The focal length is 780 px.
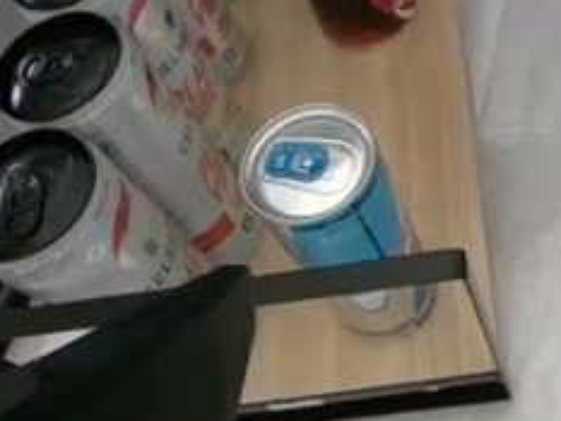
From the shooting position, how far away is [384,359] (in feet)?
1.274

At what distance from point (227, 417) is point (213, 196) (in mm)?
292

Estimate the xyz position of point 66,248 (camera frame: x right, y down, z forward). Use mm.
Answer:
(-72, 13, 291)

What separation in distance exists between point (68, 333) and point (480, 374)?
0.188 meters

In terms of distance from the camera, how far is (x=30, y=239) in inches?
11.56

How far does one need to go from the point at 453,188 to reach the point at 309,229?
156mm

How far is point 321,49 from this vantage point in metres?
0.498

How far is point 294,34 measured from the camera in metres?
0.511

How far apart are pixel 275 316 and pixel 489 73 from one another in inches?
8.49

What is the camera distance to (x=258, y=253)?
0.440 m

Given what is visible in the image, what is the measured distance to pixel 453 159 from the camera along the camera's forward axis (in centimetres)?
42.7

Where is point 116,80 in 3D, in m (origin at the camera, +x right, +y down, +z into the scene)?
(-0.062, -0.051, 0.321)

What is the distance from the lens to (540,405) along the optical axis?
39.3cm

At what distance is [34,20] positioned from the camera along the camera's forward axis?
35.1 centimetres

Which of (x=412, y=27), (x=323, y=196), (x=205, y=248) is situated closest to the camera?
(x=323, y=196)

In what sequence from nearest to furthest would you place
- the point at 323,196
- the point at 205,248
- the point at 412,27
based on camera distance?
the point at 323,196, the point at 205,248, the point at 412,27

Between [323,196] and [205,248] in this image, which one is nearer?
[323,196]

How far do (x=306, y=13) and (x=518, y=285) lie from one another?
0.746 ft

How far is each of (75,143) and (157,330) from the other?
0.757 ft

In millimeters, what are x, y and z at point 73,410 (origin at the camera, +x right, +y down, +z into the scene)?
(-17, 17, 72)

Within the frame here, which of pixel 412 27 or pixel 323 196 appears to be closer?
pixel 323 196

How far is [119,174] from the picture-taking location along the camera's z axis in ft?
1.035
